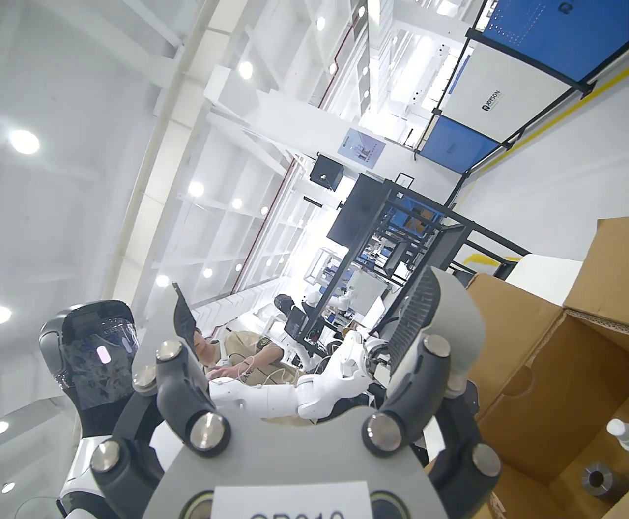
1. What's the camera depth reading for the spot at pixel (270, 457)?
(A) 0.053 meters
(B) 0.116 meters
(A)
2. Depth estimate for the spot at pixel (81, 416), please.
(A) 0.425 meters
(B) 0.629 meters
(A)
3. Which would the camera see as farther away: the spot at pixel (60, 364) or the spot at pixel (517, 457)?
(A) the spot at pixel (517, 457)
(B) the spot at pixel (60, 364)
(B)
